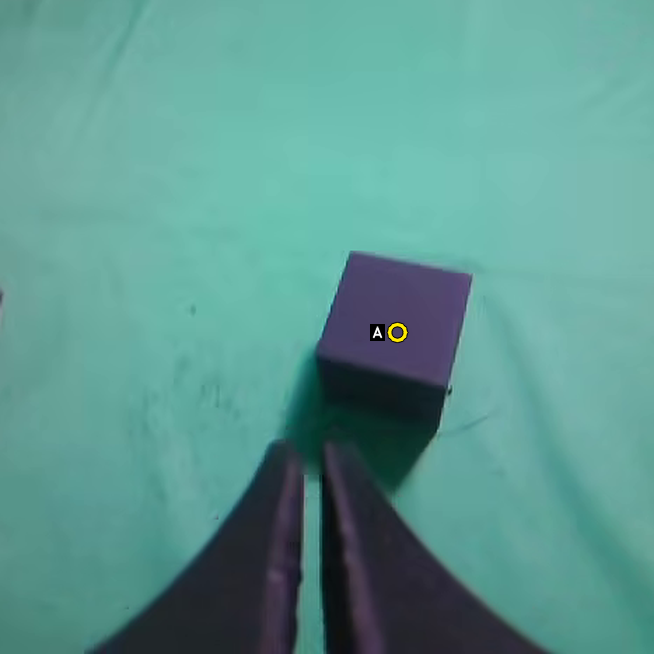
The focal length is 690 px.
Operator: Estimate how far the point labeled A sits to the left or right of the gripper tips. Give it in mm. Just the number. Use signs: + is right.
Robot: 41
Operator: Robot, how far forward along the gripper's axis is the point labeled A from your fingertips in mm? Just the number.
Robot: 149
